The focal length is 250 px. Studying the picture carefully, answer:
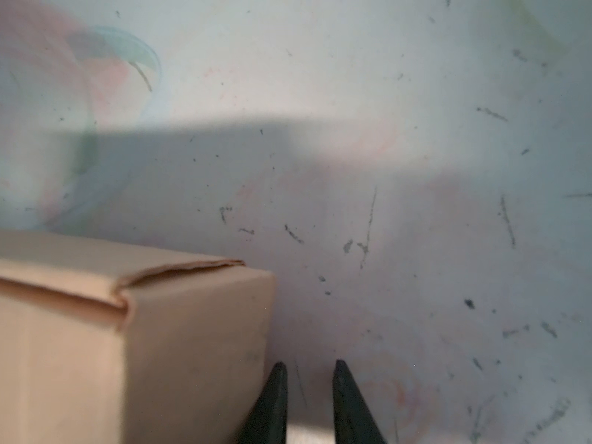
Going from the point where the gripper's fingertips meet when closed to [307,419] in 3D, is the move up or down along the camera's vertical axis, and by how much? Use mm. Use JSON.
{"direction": "down", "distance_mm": 19}

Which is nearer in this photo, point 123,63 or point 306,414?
point 306,414

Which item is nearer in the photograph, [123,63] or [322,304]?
[322,304]

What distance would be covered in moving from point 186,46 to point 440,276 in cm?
14.2

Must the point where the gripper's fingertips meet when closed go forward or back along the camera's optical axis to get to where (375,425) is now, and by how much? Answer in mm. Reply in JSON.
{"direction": "back", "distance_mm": 30}

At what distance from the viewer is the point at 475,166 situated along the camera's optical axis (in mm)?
93

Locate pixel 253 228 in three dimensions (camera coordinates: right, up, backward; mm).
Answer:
(-18, -3, -106)

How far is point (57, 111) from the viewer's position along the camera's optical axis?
0.129 meters

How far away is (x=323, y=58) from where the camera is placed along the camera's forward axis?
0.107 m

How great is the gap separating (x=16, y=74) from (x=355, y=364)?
0.682 feet

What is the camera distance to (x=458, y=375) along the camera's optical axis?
8.7 cm

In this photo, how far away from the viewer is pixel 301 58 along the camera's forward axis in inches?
4.28

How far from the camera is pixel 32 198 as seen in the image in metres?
0.128

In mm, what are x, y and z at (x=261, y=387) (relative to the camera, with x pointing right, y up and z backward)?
(-12, -56, -89)

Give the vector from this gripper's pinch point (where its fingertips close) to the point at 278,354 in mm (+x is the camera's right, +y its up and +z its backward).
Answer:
(-10, 4, -8)

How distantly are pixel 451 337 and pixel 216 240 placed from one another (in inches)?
3.90

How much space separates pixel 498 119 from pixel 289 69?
0.084m

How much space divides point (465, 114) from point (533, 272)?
60mm

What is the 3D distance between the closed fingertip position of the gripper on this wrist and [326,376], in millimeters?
10

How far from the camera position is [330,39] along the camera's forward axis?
0.351ft

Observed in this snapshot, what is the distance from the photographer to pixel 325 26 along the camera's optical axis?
10.8 cm

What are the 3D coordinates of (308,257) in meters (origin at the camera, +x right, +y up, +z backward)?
(0.005, -0.014, -0.101)

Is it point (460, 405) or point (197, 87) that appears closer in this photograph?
point (460, 405)

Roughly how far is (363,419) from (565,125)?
117 millimetres

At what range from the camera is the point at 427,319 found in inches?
3.58
